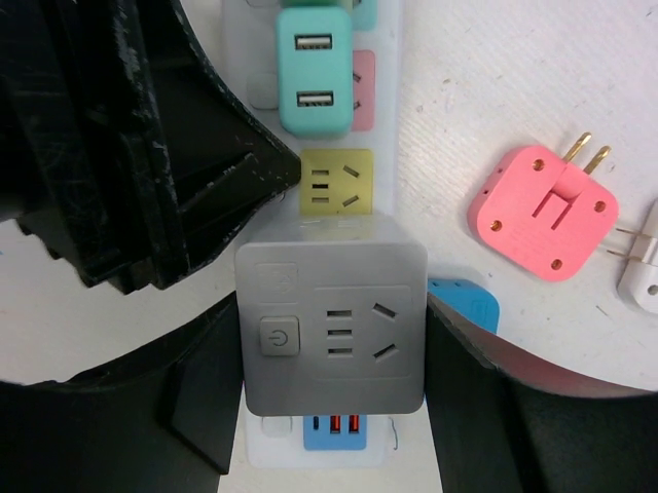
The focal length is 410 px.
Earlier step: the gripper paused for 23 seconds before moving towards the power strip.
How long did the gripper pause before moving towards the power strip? 23 seconds
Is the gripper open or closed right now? Closed around a block
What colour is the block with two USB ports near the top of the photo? Turquoise green
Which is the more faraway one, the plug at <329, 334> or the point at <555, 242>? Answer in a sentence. The point at <555, 242> sits farther back.
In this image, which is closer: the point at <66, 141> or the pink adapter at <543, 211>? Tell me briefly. The point at <66, 141>, it seems.
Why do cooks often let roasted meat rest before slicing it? Resting helps the meat keep more of its juices when it is cut.
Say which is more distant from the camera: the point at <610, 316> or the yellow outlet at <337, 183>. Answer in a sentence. The point at <610, 316>, it's more distant.
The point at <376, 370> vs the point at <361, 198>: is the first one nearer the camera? yes
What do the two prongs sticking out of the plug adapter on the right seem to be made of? They seem to be made of brass-coloured metal.
